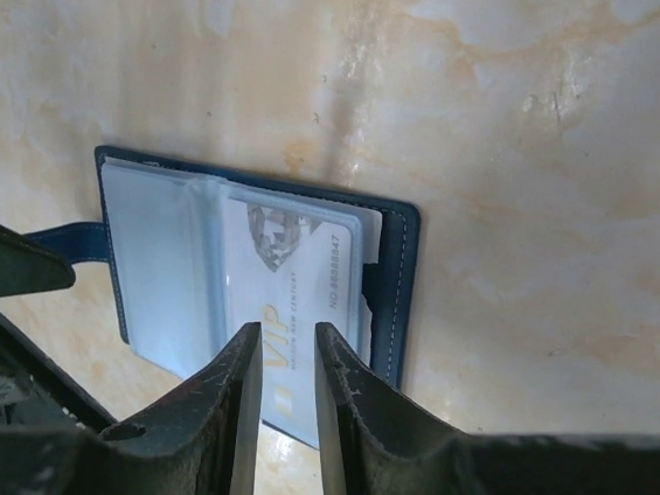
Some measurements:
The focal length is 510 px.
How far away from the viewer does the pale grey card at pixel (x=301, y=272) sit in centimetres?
Roughly 17 cm from the viewpoint.
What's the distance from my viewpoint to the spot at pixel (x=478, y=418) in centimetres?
Roughly 16 cm.
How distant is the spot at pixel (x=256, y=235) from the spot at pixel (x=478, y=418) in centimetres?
Around 9 cm.
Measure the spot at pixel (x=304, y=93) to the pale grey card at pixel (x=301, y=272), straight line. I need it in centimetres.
6 cm or so.
